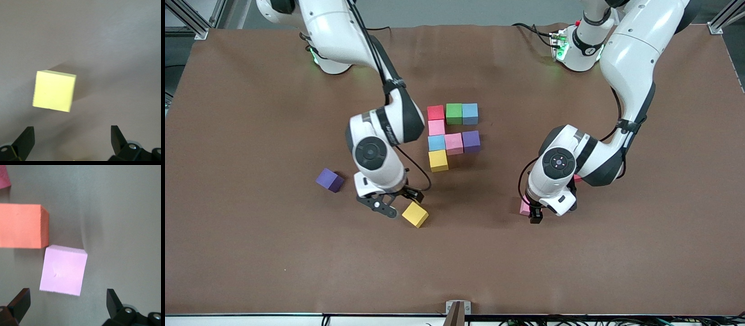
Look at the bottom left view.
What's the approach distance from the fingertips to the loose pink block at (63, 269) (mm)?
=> Approx. 23 mm.
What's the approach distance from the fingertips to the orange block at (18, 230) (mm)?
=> Approx. 21 mm.
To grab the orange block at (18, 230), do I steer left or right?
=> The orange block at (18, 230)? left.
